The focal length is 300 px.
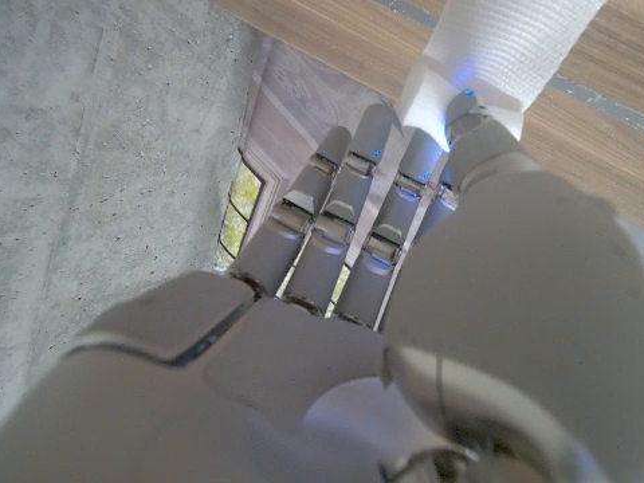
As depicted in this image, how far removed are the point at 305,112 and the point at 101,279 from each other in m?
0.447

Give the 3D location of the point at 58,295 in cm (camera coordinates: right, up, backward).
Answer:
(-40.2, -7.9, -52.6)

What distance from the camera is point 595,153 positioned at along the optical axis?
25.4cm

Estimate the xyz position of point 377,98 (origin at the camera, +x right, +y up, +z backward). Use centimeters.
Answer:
(9.0, 20.8, -46.9)

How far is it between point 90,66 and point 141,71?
67 millimetres

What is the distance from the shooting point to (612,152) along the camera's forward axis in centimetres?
23.4

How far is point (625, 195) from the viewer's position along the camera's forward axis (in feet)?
0.982

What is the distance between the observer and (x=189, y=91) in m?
0.560

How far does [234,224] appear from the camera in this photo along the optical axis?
23.63 inches

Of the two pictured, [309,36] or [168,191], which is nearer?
[309,36]

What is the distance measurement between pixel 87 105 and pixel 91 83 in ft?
0.084

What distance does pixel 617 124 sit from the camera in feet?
0.642

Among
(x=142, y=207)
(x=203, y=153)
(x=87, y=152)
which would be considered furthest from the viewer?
(x=203, y=153)

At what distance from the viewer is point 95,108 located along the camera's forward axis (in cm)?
44.4

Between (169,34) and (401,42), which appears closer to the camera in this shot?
(401,42)

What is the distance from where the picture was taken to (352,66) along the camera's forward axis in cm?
42.0

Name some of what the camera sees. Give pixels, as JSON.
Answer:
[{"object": "bandage", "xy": [501, 47]}]

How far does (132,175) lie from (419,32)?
490mm
